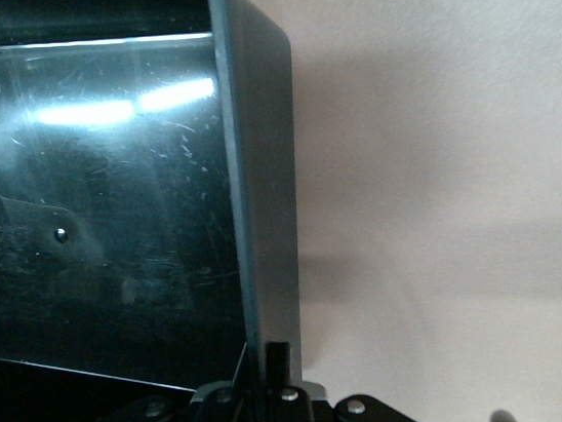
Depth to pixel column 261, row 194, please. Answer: The distance from the camera to pixel column 261, row 194 is 123 millimetres.
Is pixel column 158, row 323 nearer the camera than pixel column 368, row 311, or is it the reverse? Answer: Measured from the camera, the closer of pixel column 158, row 323 and pixel column 368, row 311 is pixel column 368, row 311.
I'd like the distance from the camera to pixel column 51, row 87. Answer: In camera coordinates, pixel column 51, row 87 has a depth of 212 millimetres.
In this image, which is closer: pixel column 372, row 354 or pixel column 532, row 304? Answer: Comparing how far pixel column 372, row 354 and pixel column 532, row 304 are from the camera, the nearer is pixel column 532, row 304.
